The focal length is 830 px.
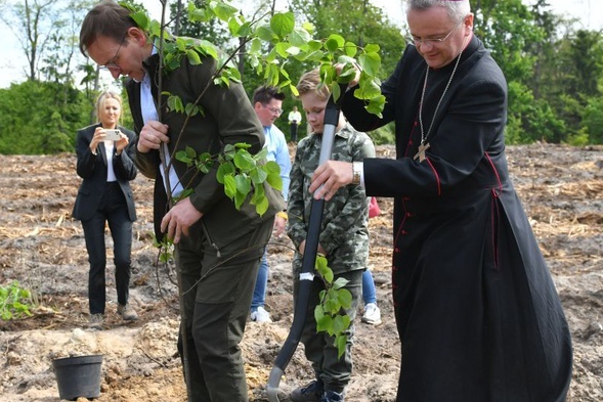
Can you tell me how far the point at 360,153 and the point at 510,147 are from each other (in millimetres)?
18435

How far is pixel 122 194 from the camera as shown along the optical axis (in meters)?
7.09

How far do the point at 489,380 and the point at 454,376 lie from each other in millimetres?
149

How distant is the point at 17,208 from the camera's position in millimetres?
14100

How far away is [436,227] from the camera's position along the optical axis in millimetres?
3542

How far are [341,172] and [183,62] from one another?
33.6 inches

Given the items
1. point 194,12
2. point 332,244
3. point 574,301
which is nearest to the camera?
point 194,12

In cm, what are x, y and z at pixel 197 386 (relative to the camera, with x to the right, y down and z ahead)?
(-50, 88, 391)

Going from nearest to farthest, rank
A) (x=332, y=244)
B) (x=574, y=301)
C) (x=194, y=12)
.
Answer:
(x=194, y=12), (x=332, y=244), (x=574, y=301)

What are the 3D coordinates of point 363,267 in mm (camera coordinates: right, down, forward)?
(348, 371, 4636)

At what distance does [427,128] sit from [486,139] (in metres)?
0.29

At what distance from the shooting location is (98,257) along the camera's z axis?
7121 mm

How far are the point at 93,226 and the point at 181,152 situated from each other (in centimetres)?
394

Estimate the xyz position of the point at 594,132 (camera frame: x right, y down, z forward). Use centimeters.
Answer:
(1700, -399, 4875)

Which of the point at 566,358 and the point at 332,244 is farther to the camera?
the point at 332,244

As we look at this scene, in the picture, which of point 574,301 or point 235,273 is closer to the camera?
point 235,273

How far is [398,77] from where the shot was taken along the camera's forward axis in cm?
386

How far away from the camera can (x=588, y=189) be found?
14905 millimetres

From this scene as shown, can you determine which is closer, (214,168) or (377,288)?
(214,168)

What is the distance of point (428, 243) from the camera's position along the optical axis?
354cm

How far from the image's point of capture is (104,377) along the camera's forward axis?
5.11 meters

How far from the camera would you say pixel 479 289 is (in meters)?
3.47

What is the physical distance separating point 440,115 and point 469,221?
46cm
